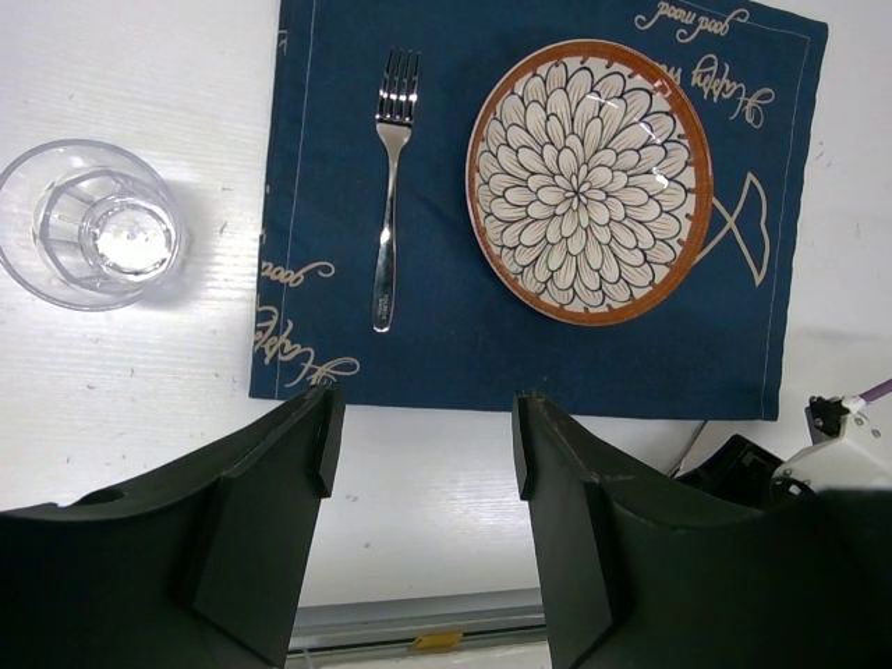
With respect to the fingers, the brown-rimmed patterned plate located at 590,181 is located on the right.
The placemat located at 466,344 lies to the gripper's right.
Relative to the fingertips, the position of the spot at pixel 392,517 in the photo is lower.
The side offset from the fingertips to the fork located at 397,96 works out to 3 cm to the left.
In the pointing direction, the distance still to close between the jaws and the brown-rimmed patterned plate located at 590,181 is 29 cm.
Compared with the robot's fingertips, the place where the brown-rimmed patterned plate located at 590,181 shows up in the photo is higher.
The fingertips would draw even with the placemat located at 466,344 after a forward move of 18 cm.
